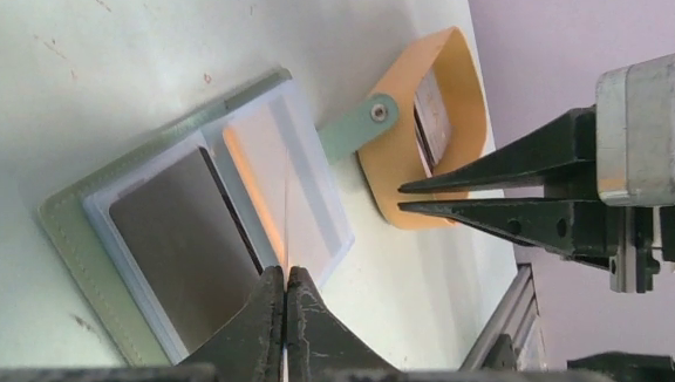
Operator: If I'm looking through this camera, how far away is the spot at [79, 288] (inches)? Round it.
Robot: The spot at [79, 288] lies at roughly 6 inches from the camera.
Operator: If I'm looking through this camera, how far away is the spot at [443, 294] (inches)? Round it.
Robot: The spot at [443, 294] lies at roughly 17 inches from the camera.
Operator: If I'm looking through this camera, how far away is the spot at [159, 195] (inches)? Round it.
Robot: The spot at [159, 195] lies at roughly 7 inches from the camera.
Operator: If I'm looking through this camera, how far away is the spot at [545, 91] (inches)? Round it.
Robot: The spot at [545, 91] lies at roughly 27 inches from the camera.
